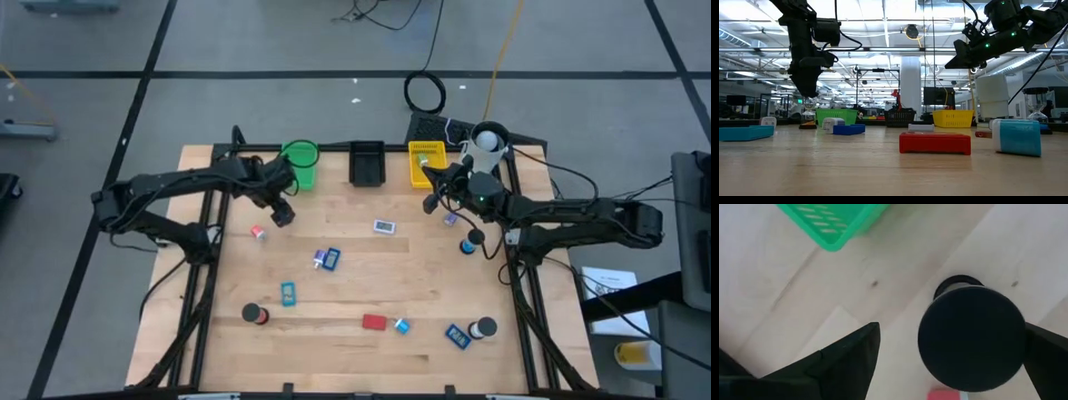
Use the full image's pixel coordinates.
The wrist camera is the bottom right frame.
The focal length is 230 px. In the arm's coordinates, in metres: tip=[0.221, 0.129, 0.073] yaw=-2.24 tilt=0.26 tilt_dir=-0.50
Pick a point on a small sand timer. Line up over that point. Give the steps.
Small sand timer: pixel (972, 336)
Going straight down, the gripper lands at: (946, 329)
Gap right in the picture ~ 0.009 m
Gap up in the picture ~ 0.002 m
Picture right, in the arm's axes = (cos(yaw), sin(yaw)) = (cos(-2.24), sin(-2.24)) = (-0.620, -0.784)
Picture up, in the arm's axes = (-sin(yaw), cos(yaw)) = (0.784, -0.620)
Move = gap right * picture right + gap up * picture up = 0.009 * (-0.620, -0.784) + 0.002 * (0.784, -0.620) = (-0.004, -0.008) m
Target = tip + move = (0.221, 0.129) + (-0.004, -0.008) = (0.217, 0.121) m
Distance to move = sqrt((-0.004)**2 + (-0.008)**2) = 0.009 m
Lined up already (within 0.02 m)? 0.009 < 0.02, so yes
